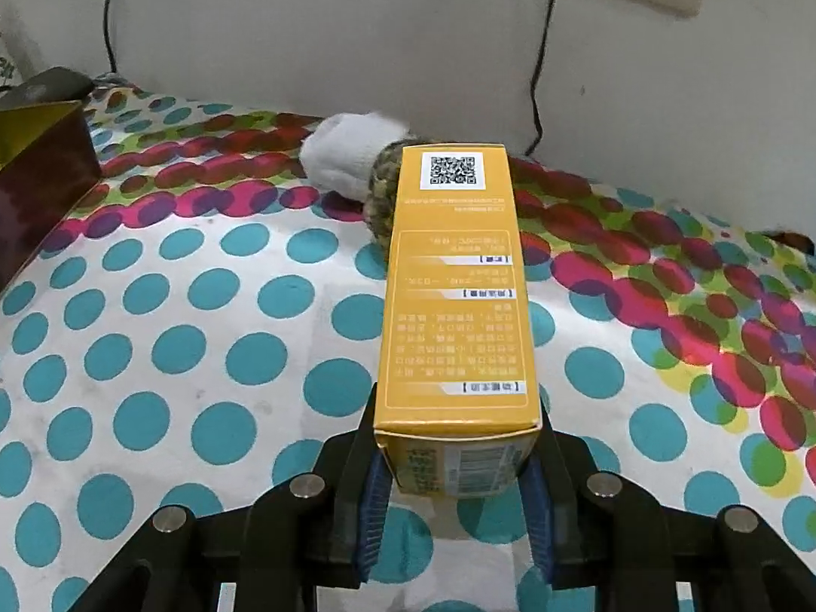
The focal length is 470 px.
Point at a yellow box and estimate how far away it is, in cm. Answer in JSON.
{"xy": [457, 391], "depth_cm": 8.5}
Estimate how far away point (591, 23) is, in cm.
22.0
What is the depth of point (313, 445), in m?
0.140
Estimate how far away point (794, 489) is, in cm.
13.4
